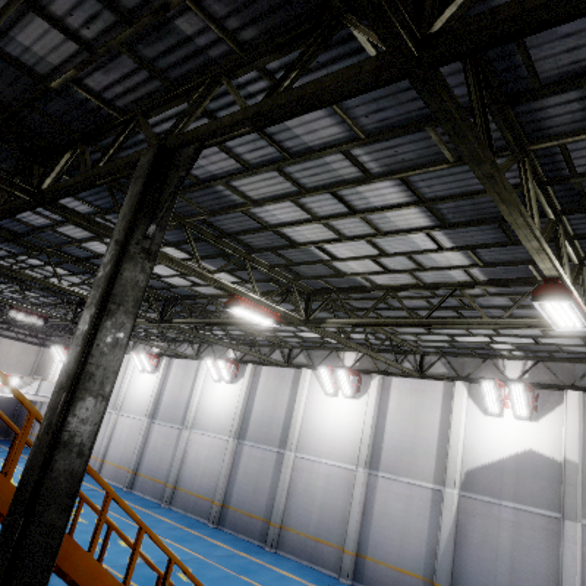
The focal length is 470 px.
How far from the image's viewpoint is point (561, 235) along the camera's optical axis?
727 cm

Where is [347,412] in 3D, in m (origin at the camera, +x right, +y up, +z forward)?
(2.54, -5.29, 20.98)

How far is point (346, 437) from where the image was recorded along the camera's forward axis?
20604 millimetres

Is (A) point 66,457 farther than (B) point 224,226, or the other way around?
(B) point 224,226

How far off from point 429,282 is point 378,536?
38.3 ft

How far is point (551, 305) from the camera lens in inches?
285

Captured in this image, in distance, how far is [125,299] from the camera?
5.44m

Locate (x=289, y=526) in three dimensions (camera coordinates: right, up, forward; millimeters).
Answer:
(-47, -10162, 21024)

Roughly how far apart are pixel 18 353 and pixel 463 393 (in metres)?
40.1

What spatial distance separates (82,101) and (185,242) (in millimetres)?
5345

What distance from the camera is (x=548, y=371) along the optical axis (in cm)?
1595

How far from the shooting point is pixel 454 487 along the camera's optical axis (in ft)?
54.4

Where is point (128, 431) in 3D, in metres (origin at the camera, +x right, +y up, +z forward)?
(-10.31, -8.75, 31.59)

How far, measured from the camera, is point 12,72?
23.6ft

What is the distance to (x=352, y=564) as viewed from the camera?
18.3m

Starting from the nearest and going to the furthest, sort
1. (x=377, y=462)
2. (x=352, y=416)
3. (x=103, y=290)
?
(x=103, y=290) → (x=377, y=462) → (x=352, y=416)

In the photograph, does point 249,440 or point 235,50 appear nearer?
point 235,50

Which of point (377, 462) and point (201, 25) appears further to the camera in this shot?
point (377, 462)

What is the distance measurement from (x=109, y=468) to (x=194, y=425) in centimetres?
801

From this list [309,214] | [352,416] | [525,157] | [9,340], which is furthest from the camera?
[9,340]

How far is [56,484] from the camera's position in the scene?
490 centimetres

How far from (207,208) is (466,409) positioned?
12.7 m

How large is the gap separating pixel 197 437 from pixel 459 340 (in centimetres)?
1660
